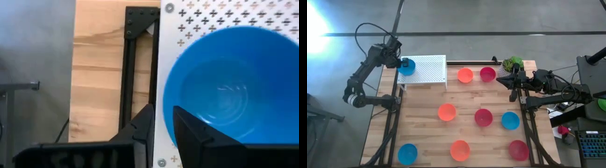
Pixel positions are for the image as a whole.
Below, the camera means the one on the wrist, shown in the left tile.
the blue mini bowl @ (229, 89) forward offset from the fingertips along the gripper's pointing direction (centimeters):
5
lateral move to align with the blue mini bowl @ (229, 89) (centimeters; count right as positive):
+7
